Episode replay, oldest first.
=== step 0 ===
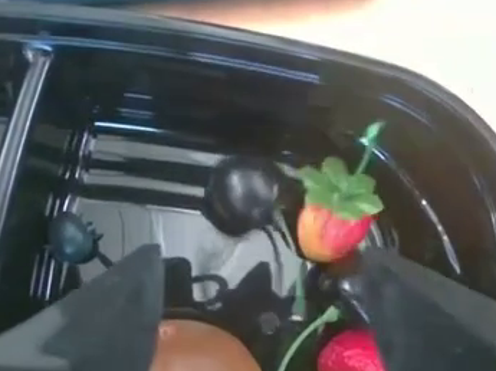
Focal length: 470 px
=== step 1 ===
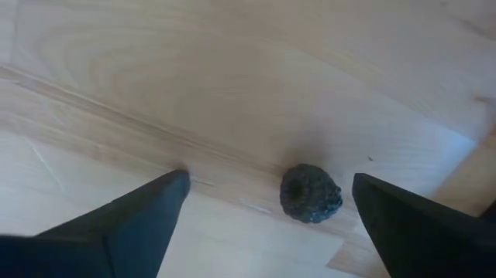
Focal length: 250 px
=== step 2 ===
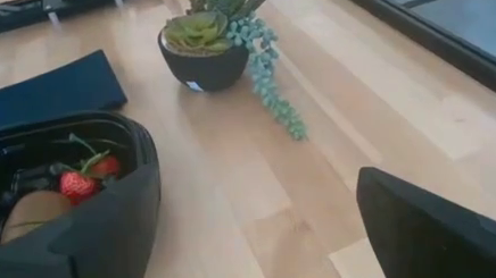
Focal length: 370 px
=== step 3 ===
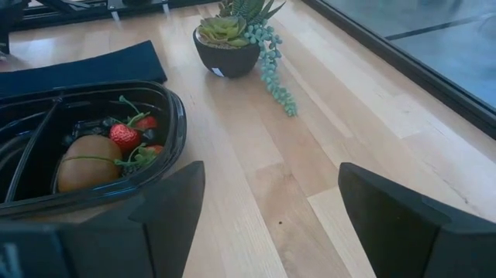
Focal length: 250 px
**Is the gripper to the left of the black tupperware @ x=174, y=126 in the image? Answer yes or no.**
No.

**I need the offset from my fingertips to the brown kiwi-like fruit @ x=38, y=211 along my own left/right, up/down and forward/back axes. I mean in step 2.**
Left by 0.141 metres, down by 0.087 metres and forward by 0.127 metres.

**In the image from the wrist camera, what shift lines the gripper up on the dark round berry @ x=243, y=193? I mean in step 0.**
Left by 0.002 metres and up by 0.010 metres.

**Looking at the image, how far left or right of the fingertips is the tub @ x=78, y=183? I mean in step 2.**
Left by 0.129 metres.

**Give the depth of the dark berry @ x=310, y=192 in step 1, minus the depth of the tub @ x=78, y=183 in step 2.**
-0.197 metres.

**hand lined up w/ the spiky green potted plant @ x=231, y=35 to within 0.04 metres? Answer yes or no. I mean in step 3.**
No.

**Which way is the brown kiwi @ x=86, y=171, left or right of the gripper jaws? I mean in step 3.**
Left.

